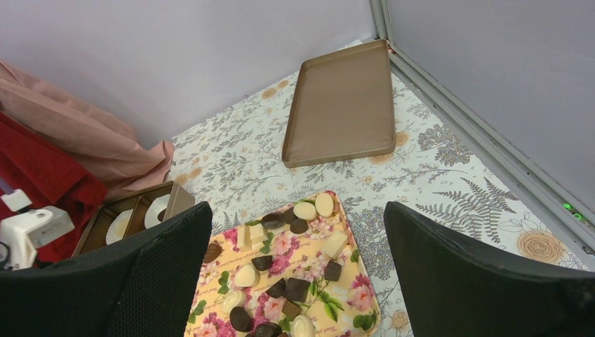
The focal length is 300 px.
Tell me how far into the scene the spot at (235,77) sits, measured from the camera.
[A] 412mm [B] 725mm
B

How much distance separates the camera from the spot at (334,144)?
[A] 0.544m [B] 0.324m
A

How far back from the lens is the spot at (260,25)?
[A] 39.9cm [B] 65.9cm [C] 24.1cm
B

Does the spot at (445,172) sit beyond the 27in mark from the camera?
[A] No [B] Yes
A

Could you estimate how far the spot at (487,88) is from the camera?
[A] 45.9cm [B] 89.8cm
A

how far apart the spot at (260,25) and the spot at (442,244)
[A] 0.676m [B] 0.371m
A

